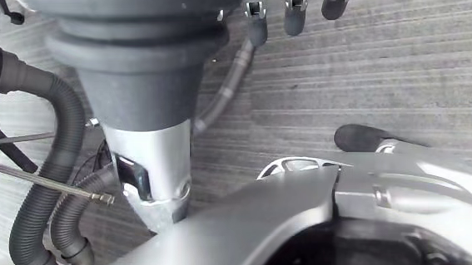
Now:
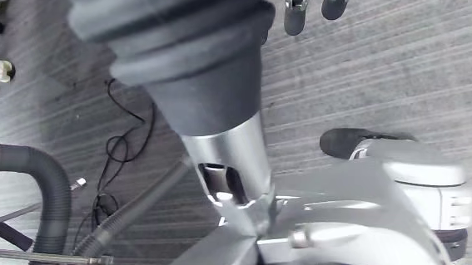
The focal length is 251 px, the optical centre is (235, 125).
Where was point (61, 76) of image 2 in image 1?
hidden
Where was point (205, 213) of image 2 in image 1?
[204, 179]
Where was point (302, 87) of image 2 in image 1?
[330, 75]
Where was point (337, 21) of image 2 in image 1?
[384, 14]
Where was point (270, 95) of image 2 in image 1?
[295, 76]
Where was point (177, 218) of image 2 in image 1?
hidden
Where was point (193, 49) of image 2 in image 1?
moved
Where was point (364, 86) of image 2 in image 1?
[395, 87]
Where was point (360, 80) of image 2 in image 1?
[392, 81]
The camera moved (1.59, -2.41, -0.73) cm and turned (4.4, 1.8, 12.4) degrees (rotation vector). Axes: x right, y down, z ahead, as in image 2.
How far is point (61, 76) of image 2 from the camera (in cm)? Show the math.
In image 1: hidden, so can't triangulate
Depth ≈ 117.9 cm
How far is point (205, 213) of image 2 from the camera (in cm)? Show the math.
In image 1: (204, 179)
Lens distortion: small
With the camera's turn undone = (204, 179) rotated by (-4.4, -1.8, -12.4) degrees = (210, 206)
Disparity in y = 206 - 213 = -7 px, too small to triangulate
Depth ≈ 78.0 cm
